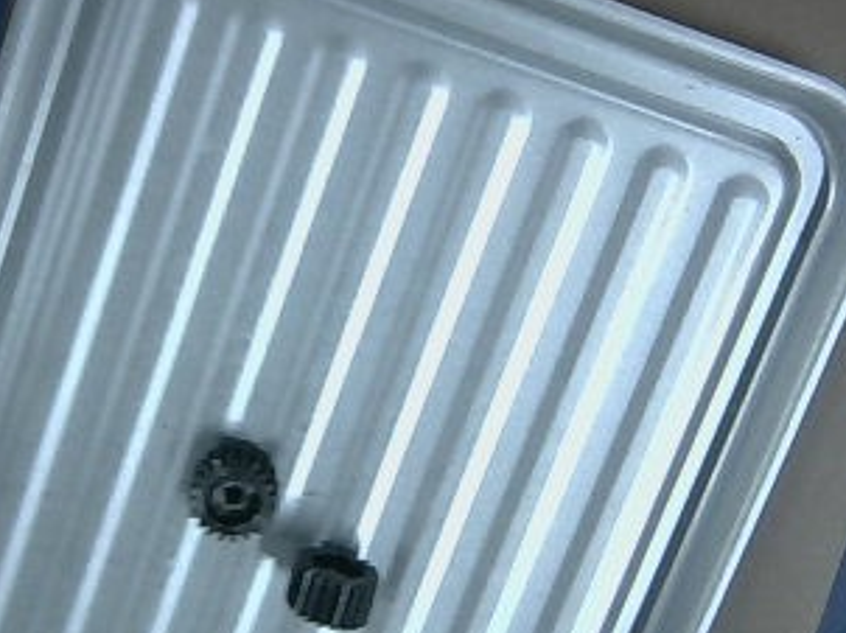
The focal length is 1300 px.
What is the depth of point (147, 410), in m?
0.309
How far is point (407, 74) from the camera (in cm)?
29.3
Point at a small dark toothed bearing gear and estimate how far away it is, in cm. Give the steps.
Position in the image: (231, 477)
Edge pixels: (233, 441), (233, 536)
Apparent span = 536 - 441 = 95 px
True span ≈ 2.2 cm
Depth = focal length · true span / apparent span = 1300 · 2.2 / 95 = 30.1 cm
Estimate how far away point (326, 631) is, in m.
0.322
